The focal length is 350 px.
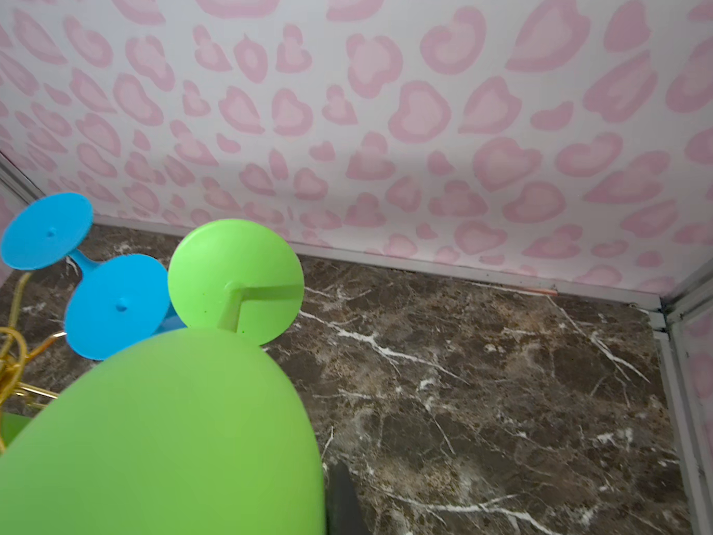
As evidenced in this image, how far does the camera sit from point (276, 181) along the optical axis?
0.545 meters

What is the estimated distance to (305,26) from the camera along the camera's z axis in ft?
1.211

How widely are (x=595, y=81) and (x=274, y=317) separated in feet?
1.241

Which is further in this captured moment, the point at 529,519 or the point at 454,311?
the point at 454,311

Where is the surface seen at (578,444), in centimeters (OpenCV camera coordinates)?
(27.2, 20.6, 45.3)

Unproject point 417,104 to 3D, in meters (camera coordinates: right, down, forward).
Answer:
(0.066, -0.171, 0.412)

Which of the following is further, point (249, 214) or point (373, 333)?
point (249, 214)

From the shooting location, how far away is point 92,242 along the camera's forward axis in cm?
66.1

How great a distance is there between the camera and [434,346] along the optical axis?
0.524 meters

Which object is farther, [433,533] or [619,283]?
[619,283]

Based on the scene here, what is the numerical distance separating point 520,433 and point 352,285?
11.91 inches

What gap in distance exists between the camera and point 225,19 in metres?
0.376

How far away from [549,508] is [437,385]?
0.173 m

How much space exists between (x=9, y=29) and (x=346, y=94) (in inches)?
17.71

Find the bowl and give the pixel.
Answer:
[159, 458]

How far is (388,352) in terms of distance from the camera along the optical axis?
52.1 cm

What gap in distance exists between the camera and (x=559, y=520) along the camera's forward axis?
16.22 inches

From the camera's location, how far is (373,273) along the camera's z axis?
0.595 metres
